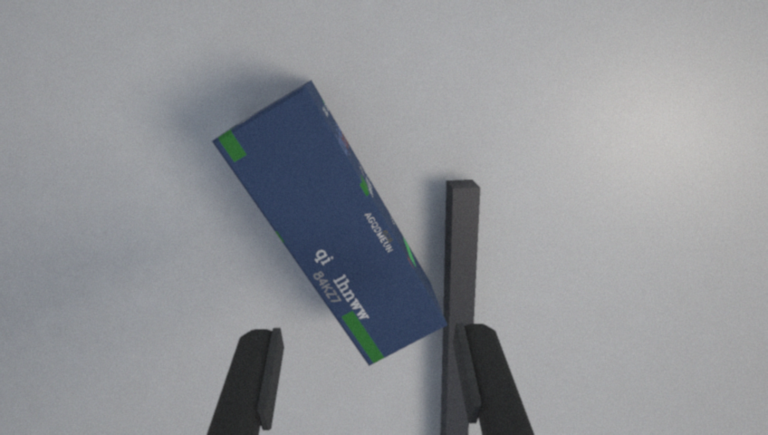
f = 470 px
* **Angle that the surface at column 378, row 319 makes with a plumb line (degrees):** 90
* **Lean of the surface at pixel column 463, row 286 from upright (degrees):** 90
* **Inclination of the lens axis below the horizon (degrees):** 70
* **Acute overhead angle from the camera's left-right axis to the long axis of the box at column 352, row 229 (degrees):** 61
